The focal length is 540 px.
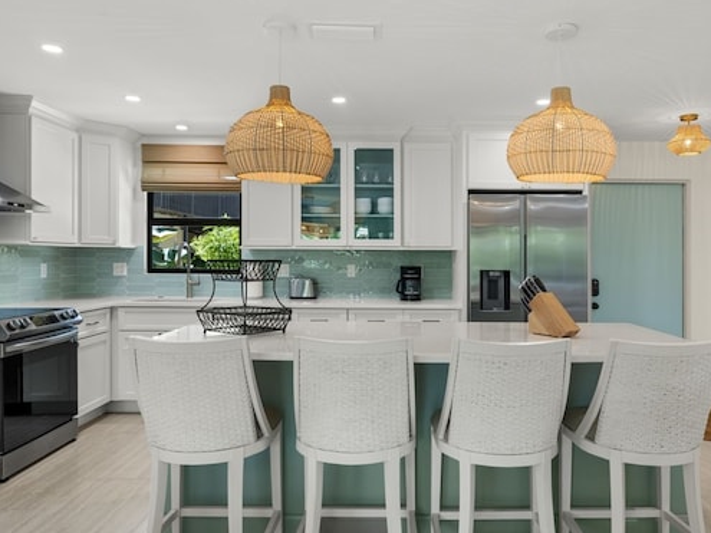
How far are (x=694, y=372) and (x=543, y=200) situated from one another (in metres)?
2.52

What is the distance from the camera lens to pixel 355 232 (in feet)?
15.5

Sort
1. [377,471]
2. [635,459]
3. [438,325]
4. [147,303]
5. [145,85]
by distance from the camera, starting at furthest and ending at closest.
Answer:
[147,303] > [145,85] > [438,325] > [377,471] > [635,459]

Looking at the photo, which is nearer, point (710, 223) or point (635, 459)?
point (635, 459)

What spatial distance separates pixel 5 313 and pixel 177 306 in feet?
3.98

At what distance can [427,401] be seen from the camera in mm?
2424

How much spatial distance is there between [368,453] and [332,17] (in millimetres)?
1932

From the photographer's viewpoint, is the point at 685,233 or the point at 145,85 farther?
the point at 685,233

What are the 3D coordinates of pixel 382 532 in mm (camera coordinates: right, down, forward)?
(127, 1206, 2443)

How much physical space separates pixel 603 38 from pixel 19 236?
4.01 meters

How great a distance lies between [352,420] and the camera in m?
1.94

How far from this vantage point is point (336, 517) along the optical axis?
241 centimetres

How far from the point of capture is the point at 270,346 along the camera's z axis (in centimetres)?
221

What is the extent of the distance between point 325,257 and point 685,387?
3.56 meters

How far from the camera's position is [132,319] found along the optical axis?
177 inches

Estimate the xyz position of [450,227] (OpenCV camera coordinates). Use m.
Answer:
(0.82, -0.34, 4.60)

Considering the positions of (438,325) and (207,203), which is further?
(207,203)

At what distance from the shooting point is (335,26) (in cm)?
260

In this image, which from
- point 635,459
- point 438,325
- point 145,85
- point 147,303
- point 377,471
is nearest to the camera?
point 635,459

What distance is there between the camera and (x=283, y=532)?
2.45 m

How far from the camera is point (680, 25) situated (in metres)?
2.45

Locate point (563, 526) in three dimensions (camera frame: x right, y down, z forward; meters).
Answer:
(0.90, 1.12, 2.27)

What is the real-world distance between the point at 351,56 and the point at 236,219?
256 centimetres
